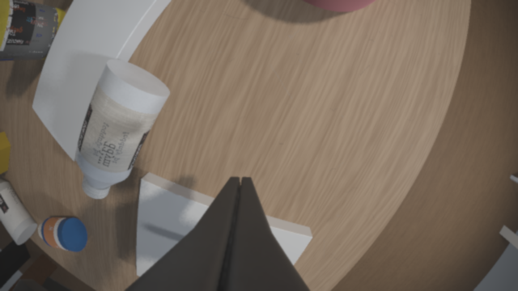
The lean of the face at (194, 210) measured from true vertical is 90°.
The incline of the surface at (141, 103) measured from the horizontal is 50°.
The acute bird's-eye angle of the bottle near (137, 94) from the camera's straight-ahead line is 36°.
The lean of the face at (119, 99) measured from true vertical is 72°.
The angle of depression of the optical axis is 74°.
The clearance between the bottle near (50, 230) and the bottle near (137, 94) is 10.7 cm.
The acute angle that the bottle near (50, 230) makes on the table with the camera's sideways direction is 11°.
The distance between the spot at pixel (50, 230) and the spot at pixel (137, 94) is 26.5 cm.
